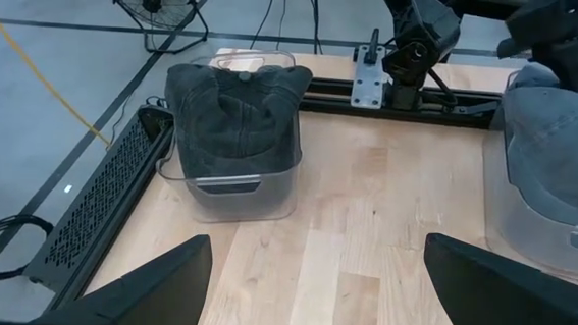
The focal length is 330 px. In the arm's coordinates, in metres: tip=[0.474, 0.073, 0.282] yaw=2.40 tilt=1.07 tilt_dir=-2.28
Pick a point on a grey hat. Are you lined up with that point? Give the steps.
Grey hat: at (557, 143)
Going straight down, the gripper lands: below the picture
Gap right in the picture ≈ 0.273 m
Gap up in the picture ≈ 0.207 m
Picture right, in the arm's axes = (cos(yaw), sin(yaw)) = (cos(2.40), sin(2.40)) = (-0.737, 0.675)
Picture up, in the arm's axes = (-sin(yaw), cos(yaw)) = (-0.675, -0.737)
Move = gap right × picture right + gap up × picture up = 0.273 × (-0.737, 0.675) + 0.207 × (-0.675, -0.737) = (-0.341, 0.032) m
New position = tip + move = (0.474, 0.073) + (-0.341, 0.032) = (0.133, 0.105) m
Distance to move = √((-0.341)² + 0.032²) = 0.342 m
Lined up (within 0.02 m)? 0.342 ≥ 0.02, so no
